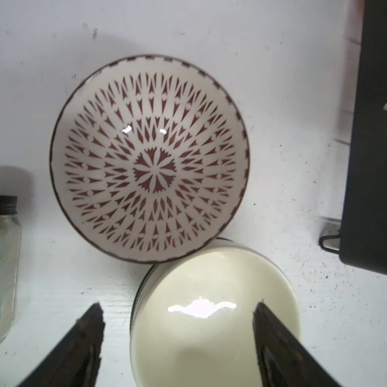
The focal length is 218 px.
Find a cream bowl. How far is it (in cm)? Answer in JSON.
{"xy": [213, 334], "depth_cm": 18.4}
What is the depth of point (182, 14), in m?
0.233
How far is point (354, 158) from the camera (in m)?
0.243
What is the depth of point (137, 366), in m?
0.137
